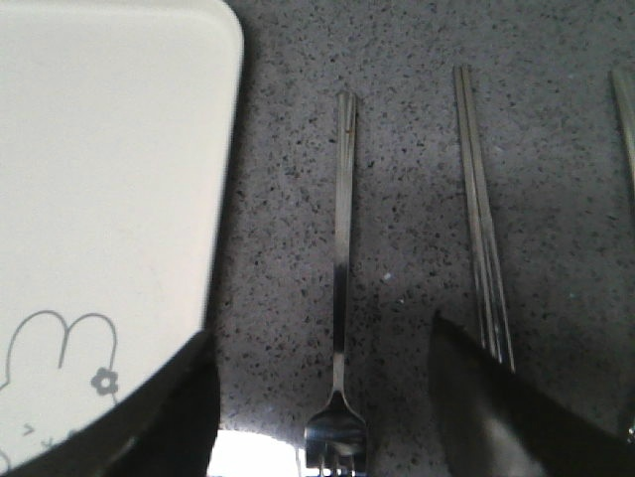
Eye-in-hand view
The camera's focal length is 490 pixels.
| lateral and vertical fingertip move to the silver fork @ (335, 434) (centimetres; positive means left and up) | (-0.5, -7.0) |
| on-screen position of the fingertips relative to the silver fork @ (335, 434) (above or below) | above |
